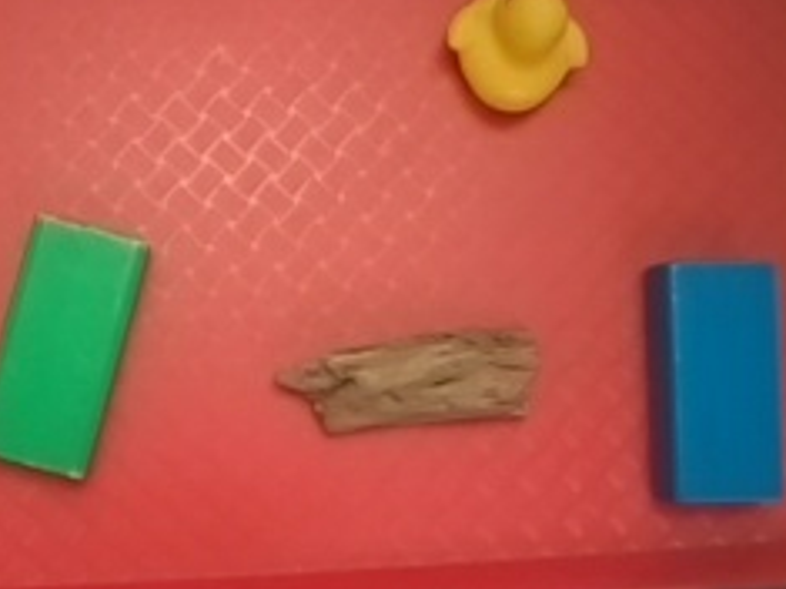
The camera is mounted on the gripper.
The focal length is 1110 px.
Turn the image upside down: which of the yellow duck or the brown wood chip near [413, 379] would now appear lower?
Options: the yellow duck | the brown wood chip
the yellow duck
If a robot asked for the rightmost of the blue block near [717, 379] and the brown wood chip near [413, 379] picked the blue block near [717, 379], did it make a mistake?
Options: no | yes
no
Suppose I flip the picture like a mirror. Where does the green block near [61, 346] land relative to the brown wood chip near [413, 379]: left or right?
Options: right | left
right
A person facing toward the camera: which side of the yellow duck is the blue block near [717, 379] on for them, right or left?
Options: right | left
left
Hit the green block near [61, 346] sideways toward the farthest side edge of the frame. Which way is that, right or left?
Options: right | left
right
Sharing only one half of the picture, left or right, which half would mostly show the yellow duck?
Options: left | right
right
